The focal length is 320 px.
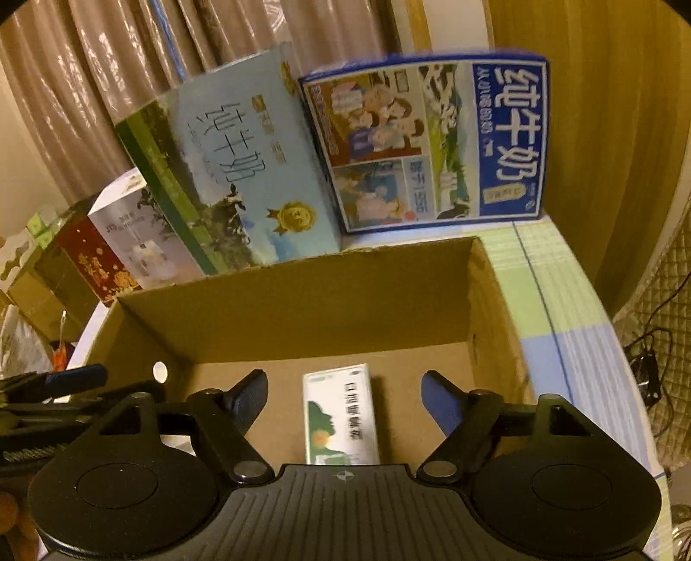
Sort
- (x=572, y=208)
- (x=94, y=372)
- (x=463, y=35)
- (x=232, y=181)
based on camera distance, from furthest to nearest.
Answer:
(x=572, y=208) > (x=463, y=35) > (x=232, y=181) > (x=94, y=372)

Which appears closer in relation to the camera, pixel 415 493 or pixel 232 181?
pixel 415 493

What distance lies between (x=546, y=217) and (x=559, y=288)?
0.453 feet

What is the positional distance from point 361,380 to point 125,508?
0.234 metres

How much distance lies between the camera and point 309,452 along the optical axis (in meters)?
0.230

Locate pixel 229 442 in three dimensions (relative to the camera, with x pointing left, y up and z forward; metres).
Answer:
(0.027, -0.033, 0.066)

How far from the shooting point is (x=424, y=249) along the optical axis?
215 millimetres

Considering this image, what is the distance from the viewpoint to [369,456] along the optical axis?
21.7 centimetres

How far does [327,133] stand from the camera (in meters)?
0.339

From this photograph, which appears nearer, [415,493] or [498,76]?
[415,493]

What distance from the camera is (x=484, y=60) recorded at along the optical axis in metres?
0.247

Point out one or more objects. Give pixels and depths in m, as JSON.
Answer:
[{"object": "box", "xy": [302, 302], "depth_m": 0.260}, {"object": "spray carton", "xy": [339, 421], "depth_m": 0.241}]

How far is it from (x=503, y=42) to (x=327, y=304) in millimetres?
418

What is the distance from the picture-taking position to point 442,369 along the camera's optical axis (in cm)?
28.8

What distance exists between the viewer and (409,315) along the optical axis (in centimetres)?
26.8

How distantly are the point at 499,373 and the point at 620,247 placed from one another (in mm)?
681

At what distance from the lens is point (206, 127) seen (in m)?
0.284

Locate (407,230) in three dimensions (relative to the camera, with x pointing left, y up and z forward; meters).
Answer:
(-0.084, 0.094, 0.430)
